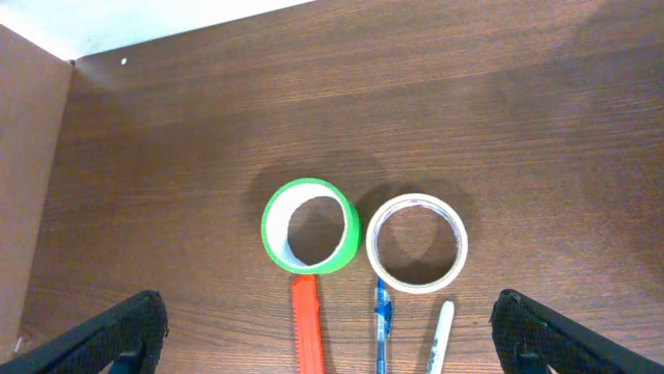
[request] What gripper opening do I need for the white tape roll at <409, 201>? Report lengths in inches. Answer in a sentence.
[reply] The width across the white tape roll at <409, 201> works out to 4 in.
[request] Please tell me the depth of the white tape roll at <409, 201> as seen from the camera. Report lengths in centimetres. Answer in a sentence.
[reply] Relative to the camera, the white tape roll at <409, 201> sits at a depth of 33 cm.
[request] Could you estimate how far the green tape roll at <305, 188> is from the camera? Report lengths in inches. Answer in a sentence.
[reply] Relative to the camera, the green tape roll at <305, 188> sits at a depth of 13 in.
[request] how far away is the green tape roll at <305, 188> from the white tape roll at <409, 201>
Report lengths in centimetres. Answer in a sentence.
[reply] The Euclidean distance from the white tape roll at <409, 201> to the green tape roll at <305, 188> measures 10 cm.
